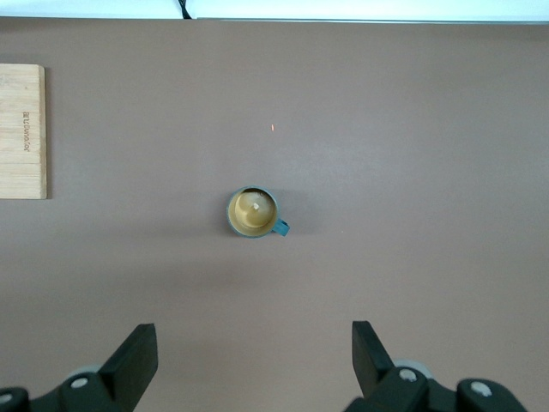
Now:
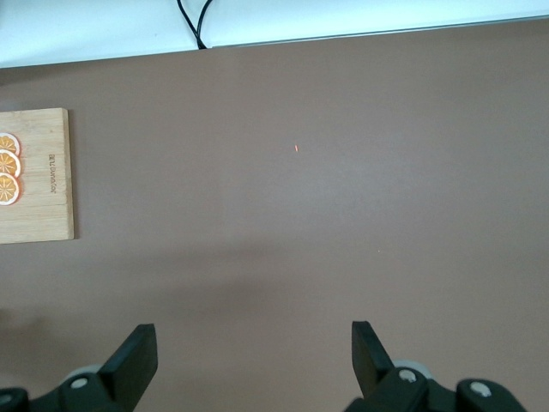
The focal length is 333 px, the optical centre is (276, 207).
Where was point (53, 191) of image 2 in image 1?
[26, 150]
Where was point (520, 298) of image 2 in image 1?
[465, 283]
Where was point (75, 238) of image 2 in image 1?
[48, 198]
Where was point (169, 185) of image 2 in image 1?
[145, 153]
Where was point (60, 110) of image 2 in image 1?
[36, 67]
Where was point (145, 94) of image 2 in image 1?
[126, 60]
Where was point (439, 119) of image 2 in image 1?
[410, 112]
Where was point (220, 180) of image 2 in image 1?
[196, 152]
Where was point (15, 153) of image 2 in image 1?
out of view
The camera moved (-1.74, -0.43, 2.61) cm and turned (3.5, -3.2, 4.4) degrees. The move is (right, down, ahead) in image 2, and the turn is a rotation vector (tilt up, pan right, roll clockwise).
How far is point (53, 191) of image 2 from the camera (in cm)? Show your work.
Same point in image 1: (26, 150)
Lens distortion: small
Corrected for the turn = (26, 150) rotated by (-3.5, 3.2, -4.4) degrees = (53, 190)
Shift in y = 190 − 191 = -1 px, too small to triangulate
Depth ≈ 59.1 cm
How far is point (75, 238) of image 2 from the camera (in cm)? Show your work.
Same point in image 1: (48, 198)
Lens distortion: small
Corrected for the turn = (48, 198) rotated by (-3.5, 3.2, -4.4) degrees = (75, 235)
Shift in y = 235 − 238 = -3 px, too small to triangulate
Depth ≈ 60.5 cm
